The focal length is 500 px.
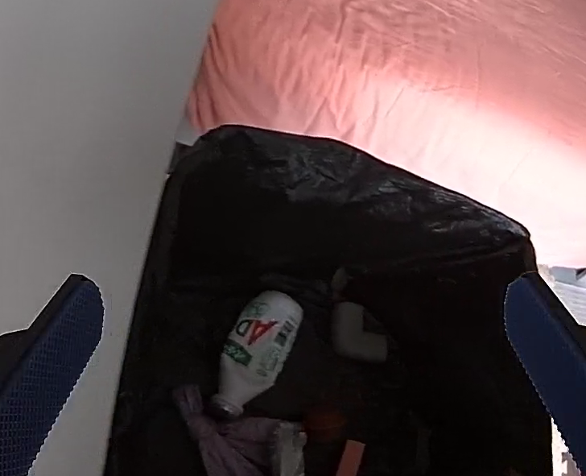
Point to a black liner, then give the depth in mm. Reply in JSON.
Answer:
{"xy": [354, 188], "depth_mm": 409}

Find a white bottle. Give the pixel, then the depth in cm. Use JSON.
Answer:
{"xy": [262, 349], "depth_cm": 48.9}

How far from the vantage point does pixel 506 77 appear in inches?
35.85

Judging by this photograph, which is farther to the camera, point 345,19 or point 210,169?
point 345,19

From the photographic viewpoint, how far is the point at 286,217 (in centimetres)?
43.4

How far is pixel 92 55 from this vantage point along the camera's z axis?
0.246 metres

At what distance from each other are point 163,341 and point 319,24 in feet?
1.874

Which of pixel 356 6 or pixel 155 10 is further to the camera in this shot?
pixel 356 6

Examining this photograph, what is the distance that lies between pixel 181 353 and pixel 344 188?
22.9cm

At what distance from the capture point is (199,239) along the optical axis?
0.455 meters

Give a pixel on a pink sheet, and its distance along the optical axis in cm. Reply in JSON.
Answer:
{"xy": [427, 27], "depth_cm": 88.5}

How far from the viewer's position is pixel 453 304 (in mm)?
473

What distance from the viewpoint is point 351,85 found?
2.642ft

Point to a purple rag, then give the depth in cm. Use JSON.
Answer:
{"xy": [225, 446], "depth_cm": 44.8}

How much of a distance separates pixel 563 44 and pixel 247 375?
45.01 inches

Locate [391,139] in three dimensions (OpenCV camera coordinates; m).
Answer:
(0.184, -0.180, 0.896)

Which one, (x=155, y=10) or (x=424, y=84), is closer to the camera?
(x=155, y=10)

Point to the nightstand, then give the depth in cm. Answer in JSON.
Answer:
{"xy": [0, 92], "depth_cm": 21.5}

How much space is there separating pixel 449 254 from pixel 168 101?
31.2 cm

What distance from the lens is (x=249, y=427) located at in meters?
0.462

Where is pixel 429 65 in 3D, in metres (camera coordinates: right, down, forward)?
(0.249, -0.307, 0.835)

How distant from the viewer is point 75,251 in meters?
0.204
